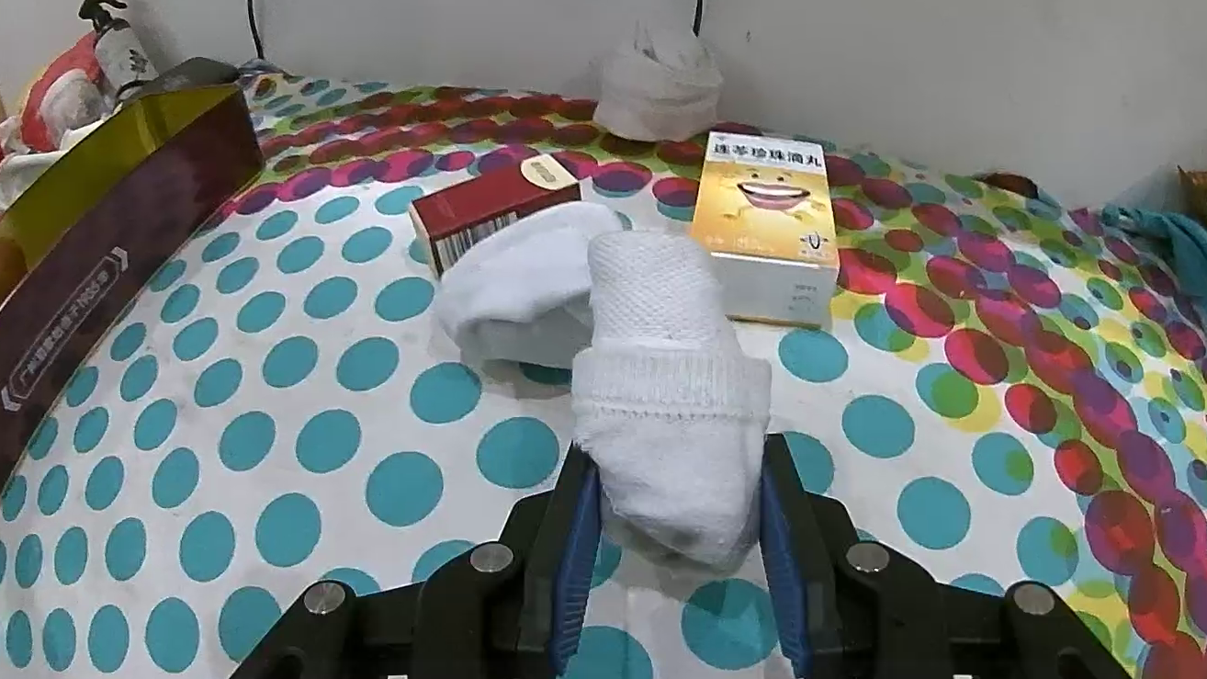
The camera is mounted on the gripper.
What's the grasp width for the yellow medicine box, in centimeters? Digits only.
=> 5.0
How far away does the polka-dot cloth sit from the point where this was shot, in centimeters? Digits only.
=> 14.4
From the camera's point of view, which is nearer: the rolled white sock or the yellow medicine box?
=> rolled white sock
